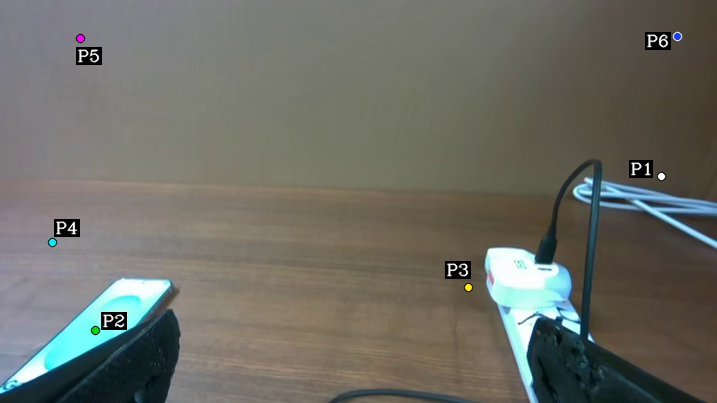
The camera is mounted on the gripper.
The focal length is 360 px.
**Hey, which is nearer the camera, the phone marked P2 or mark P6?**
phone marked P2

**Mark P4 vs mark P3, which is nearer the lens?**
mark P3

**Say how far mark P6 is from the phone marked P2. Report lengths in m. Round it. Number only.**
0.79

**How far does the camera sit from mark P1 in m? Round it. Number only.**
0.59

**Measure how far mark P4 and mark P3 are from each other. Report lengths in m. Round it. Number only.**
0.54

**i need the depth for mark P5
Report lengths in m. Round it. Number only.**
0.57

